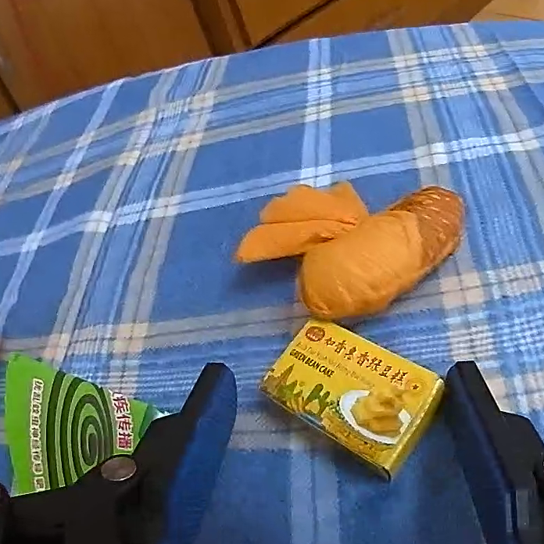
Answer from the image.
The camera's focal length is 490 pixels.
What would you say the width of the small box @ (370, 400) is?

0.026 m.

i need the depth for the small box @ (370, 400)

0.112 m.

